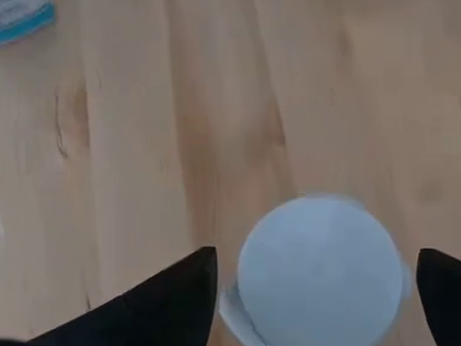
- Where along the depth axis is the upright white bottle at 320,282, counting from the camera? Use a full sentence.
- In camera coordinates, the upright white bottle at 320,282 has a depth of 8.8 cm.
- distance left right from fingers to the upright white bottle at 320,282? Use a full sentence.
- Centering the tool tip on the upright white bottle at 320,282 calls for a sideways translation of 0.3 cm to the left.
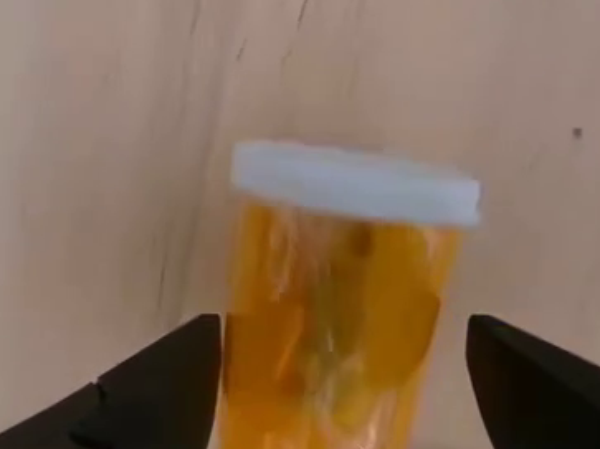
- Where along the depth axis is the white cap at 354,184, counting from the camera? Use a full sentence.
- In camera coordinates, the white cap at 354,184 has a depth of 9.2 cm.
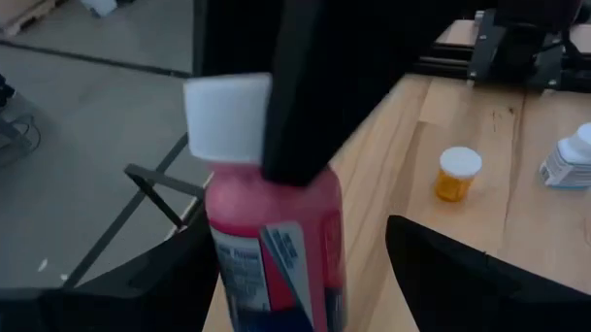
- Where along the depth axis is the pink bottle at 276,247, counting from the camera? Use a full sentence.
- In camera coordinates, the pink bottle at 276,247 has a depth of 7.9 cm.
